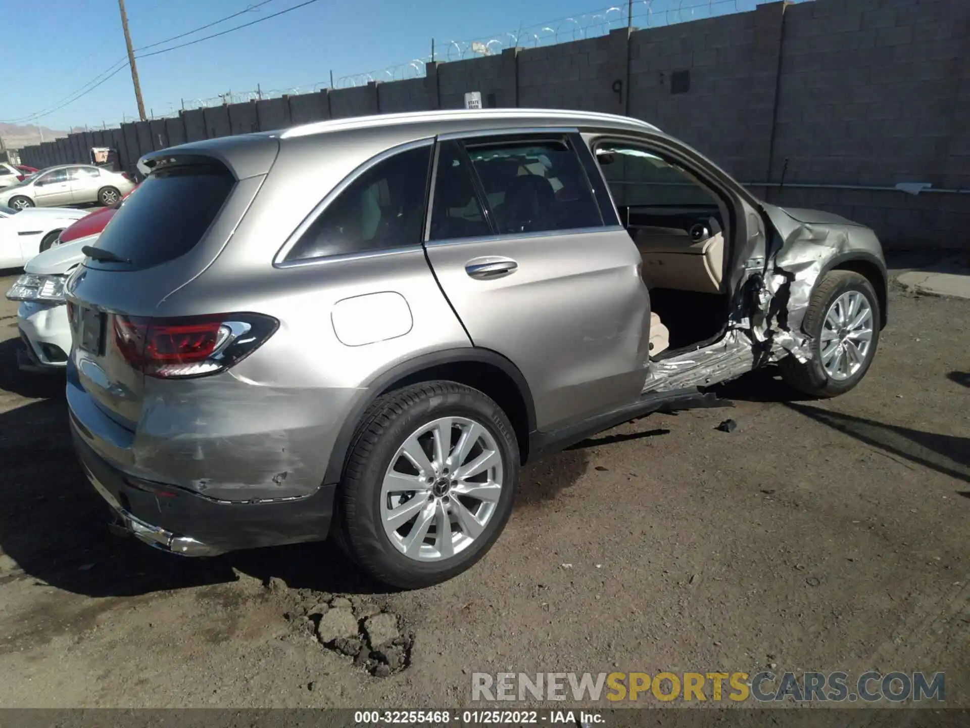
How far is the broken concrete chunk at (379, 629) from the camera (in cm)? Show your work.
Edges: (377, 613), (386, 645)
Actual span ≈ 13.0 cm
Apparent span = √((386 − 377)² + (645 − 613)²) = 33 px
Focal length ≈ 740 px
Depth = focal length × actual span ÷ apparent span = 740 × 13.0 ÷ 33 = 291.5 cm
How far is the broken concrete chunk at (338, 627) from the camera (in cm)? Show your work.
Edges: (317, 626), (358, 626)
Actual span ≈ 16.5 cm
Apparent span = 358 − 317 = 41 px
Depth = focal length × actual span ÷ apparent span = 740 × 16.5 ÷ 41 = 297.8 cm
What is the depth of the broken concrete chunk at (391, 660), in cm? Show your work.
Edges: (373, 657), (405, 657)
Actual span ≈ 11.9 cm
Apparent span = 405 − 373 = 32 px
Depth = focal length × actual span ÷ apparent span = 740 × 11.9 ÷ 32 = 275.2 cm
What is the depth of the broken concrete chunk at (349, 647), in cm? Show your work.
Edges: (333, 647), (362, 646)
Actual span ≈ 10.8 cm
Apparent span = √((362 − 333)² + (647 − 646)²) = 29 px
Depth = focal length × actual span ÷ apparent span = 740 × 10.8 ÷ 29 = 275.6 cm
